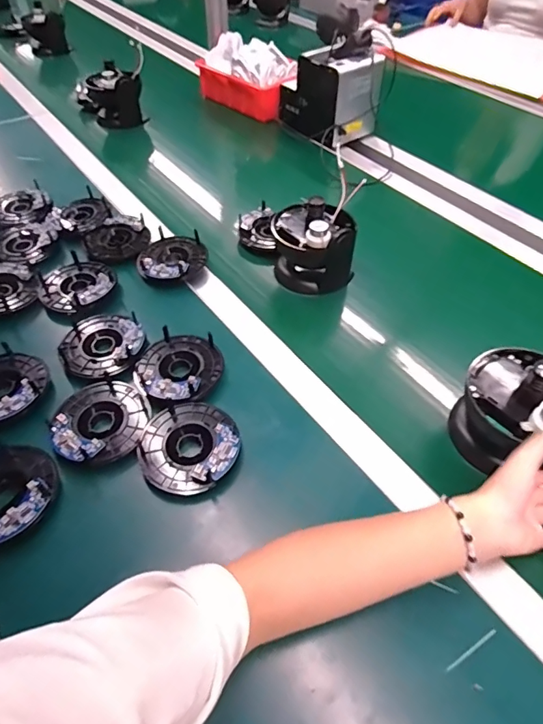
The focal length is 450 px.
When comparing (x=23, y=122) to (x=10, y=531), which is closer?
(x=10, y=531)

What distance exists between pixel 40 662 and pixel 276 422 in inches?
13.06

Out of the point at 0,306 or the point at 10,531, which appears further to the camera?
the point at 0,306

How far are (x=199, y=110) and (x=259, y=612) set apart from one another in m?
1.101

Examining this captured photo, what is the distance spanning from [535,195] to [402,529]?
2260mm

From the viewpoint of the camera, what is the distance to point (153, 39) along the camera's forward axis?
157.9 centimetres

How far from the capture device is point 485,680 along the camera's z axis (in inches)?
13.78

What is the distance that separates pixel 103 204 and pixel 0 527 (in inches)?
20.64

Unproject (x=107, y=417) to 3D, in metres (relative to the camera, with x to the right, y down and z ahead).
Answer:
(-0.182, 0.062, 0.499)

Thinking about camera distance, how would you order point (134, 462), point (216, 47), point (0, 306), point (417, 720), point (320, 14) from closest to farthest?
point (417, 720), point (134, 462), point (0, 306), point (216, 47), point (320, 14)

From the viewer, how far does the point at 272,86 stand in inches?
39.03

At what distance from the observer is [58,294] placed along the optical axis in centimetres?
61.5

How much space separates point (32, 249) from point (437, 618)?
0.704 metres

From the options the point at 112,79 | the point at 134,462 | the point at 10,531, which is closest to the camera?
the point at 10,531

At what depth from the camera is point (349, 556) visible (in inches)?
13.46

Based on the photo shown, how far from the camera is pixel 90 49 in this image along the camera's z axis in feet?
4.368

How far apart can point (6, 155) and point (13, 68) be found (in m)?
0.687

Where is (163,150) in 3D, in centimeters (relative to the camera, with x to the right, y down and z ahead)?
(-26.0, -51.1, 108.3)

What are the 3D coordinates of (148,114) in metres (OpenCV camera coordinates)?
(-0.276, -0.554, 1.004)

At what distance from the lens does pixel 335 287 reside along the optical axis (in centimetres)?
66.0

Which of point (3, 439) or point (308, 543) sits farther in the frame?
point (3, 439)

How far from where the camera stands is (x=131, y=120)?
3.298 ft

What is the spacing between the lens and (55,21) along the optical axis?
1240 mm
